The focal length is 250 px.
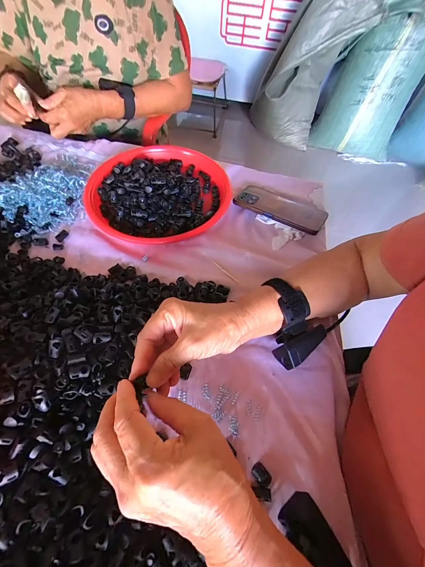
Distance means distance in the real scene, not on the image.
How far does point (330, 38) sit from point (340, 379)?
1.505 metres

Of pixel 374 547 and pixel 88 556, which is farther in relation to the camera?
pixel 374 547

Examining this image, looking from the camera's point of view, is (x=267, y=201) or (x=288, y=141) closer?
(x=267, y=201)

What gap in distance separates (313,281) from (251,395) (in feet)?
0.524

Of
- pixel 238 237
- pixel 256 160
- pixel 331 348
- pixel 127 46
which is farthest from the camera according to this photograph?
pixel 256 160

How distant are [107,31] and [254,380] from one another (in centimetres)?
73.2

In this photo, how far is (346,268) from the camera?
320mm

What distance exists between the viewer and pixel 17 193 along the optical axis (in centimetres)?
41.5

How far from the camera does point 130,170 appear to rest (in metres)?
0.459

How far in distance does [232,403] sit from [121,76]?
733 millimetres

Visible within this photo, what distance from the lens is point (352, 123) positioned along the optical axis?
1282 mm

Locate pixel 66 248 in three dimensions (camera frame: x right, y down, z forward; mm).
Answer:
(-237, -57, 402)

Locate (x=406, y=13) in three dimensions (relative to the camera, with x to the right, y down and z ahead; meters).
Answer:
(0.795, -1.104, 1.011)

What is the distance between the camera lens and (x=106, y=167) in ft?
1.560

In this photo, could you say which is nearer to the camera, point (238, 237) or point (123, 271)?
point (123, 271)

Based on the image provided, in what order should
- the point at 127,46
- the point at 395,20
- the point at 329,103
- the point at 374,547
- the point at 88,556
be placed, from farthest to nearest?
the point at 329,103, the point at 395,20, the point at 127,46, the point at 374,547, the point at 88,556

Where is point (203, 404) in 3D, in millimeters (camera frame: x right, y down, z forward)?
(-10, 145, 297)

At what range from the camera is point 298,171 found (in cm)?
159.4

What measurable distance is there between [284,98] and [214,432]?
1.575 meters

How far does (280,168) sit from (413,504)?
5.569 ft

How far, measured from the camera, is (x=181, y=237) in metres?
0.395

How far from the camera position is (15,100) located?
1.661 ft

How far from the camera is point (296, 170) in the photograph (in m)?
1.583
